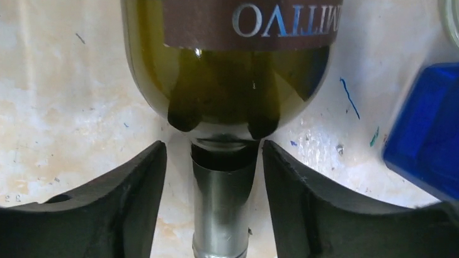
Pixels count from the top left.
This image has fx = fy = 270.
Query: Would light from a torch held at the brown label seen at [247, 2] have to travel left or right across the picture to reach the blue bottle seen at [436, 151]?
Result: right
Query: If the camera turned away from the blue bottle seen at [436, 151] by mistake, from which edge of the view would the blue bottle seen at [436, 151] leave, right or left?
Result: right
